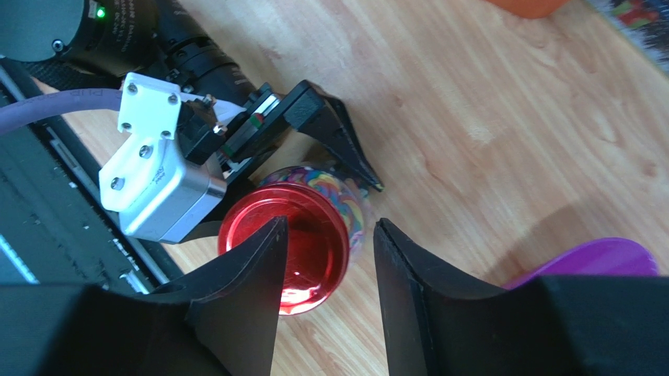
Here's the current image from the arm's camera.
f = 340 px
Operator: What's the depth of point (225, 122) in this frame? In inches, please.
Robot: About 7.4 in from the camera.
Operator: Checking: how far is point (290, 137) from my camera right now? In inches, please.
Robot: Somewhere near 11.3 in.
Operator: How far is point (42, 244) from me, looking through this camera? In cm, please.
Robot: Roughly 35.8 cm.
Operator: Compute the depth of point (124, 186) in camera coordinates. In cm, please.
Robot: It's roughly 14.4 cm from the lens.
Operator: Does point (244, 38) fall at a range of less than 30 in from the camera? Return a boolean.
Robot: True
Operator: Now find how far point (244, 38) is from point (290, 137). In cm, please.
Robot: It's about 9.0 cm.
